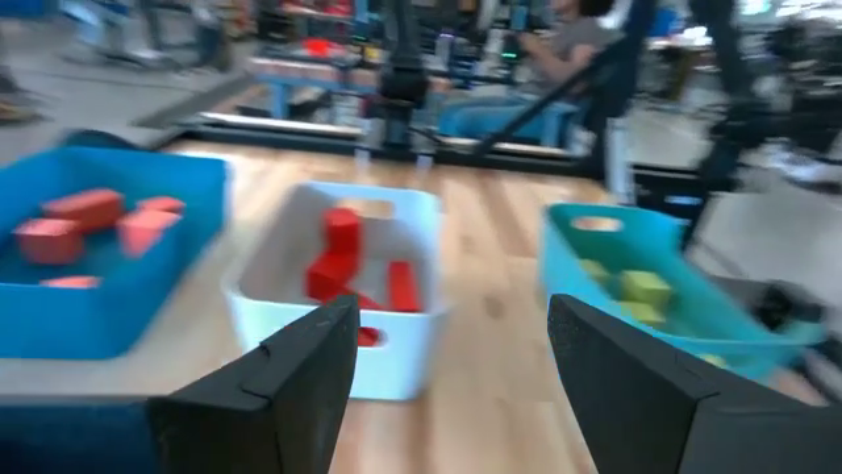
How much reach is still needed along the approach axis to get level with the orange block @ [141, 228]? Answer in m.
around 0.225 m
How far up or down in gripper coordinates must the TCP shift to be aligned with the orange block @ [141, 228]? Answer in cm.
down 5.1 cm
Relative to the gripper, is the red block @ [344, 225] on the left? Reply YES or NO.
YES
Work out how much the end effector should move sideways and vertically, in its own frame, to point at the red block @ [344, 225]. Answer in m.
left 0.082 m, then down 0.061 m
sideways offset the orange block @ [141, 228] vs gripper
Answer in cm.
left 23.8 cm
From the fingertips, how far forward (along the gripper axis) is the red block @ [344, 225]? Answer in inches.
around 10.3 in
